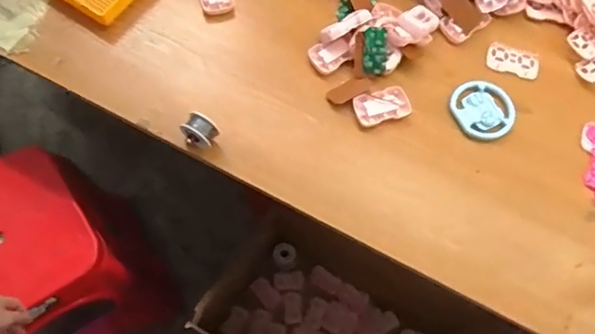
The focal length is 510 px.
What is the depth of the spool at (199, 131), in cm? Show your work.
Edges: (182, 123), (210, 146)
Actual size ≈ 5.5 cm
Size in the image = √((210 - 182)² + (146 - 123)²) = 36 px
Distance from the camera = focal length × actual size / size in the image = 510 × 5.5 / 36 = 77.9 cm
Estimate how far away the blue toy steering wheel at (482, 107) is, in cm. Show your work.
Edges: (449, 110), (516, 110)
Actual size ≈ 10.9 cm
Size in the image = 516 - 449 = 67 px
Distance from the camera = focal length × actual size / size in the image = 510 × 10.9 / 67 = 83.0 cm
